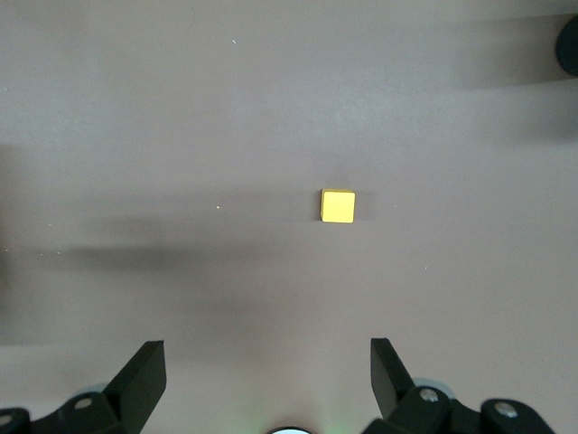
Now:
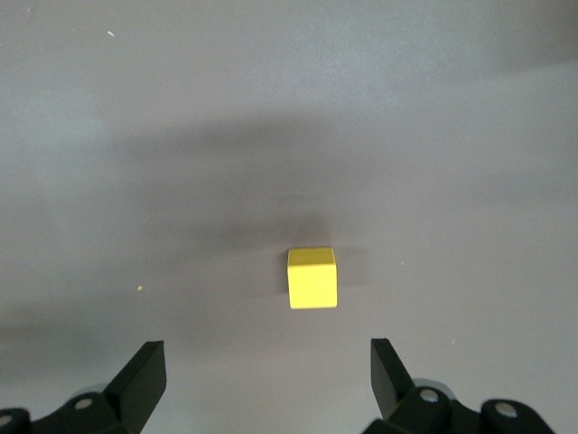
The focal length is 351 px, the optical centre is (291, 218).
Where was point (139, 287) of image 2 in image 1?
[217, 207]
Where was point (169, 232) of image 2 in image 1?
[245, 170]
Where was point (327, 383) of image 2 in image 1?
[336, 294]
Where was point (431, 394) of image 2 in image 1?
on the gripper
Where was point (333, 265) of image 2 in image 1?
[353, 194]
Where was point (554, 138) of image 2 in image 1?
[491, 133]
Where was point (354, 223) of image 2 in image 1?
[366, 175]
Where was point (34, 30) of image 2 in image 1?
[189, 35]
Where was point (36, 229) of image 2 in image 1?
[157, 159]
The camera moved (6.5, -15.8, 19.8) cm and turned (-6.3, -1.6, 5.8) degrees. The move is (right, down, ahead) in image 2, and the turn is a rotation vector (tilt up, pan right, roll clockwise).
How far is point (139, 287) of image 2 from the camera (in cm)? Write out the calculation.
Same point in image 1: (217, 207)
Lens distortion: small
Without the rotation = (217, 207) rotated by (6.3, 1.6, -5.8) degrees = (224, 175)
Disparity in y = 175 - 287 = -112 px
Pixels from centre = 175 - 218 = -43 px
Depth = (focal length * move down - pixels from centre * move ahead) / disparity = (351 * (-15.8) - (-43) * 19.8) / (-112) = (-5545.8 - (-851.4)) / (-112) = -4694.4 / (-112) = 41.9 cm
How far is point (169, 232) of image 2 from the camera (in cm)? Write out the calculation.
Same point in image 1: (245, 170)
Lens distortion: small
Without the rotation = (245, 170) rotated by (6.3, 1.6, -5.8) degrees = (247, 135)
Disparity in y = 135 - 232 = -97 px
Pixels from centre = 135 - 218 = -83 px
Depth = (focal length * move down - pixels from centre * move ahead) / disparity = (351 * (-15.8) - (-83) * 19.8) / (-97) = (-5545.8 - (-1643.4)) / (-97) = -3902.4 / (-97) = 40.2 cm
